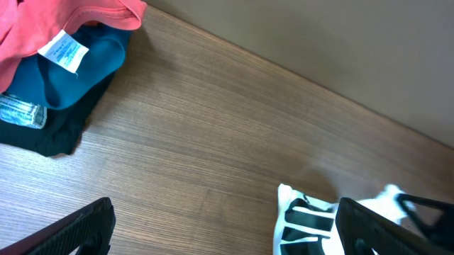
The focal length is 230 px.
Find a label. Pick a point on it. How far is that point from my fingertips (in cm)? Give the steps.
Where the fingertips would meet: pixel (225, 209), depth ≈ 9.5 cm
Label: pixel (64, 50), depth ≈ 24.8 cm
Forward = object depth - fingertip depth = 24.8 - 9.5 = 15.3 cm
Right of the fingertips ≈ -17.7 cm
Down from the fingertips ≈ -11.8 cm
Straight-line distance = √(forward² + right² + down²) = √(15.3² + (-17.7)² + (-11.8)²) = 26.2 cm
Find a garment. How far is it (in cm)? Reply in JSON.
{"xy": [23, 113], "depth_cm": 27.1}
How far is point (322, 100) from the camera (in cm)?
50.8
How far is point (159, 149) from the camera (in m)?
0.374
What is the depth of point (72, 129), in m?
0.323
